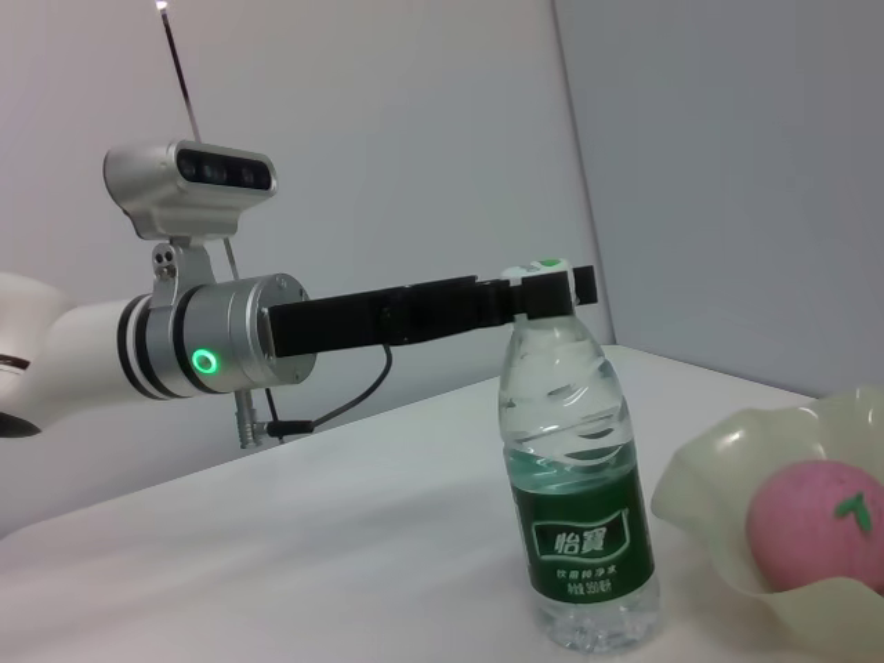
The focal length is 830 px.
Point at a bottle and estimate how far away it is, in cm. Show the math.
Pixel: (567, 428)
Endpoints: (512, 493), (637, 473)
Apparent span = sqrt((637 - 512)**2 + (493 - 473)**2) = 127 px
Actual span ~ 5.8 cm
Depth = focal length * actual span / apparent span = 830 * 5.8 / 127 = 37.9 cm
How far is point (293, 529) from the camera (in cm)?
58.6
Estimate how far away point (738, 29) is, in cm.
60.3
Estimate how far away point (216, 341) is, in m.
0.401
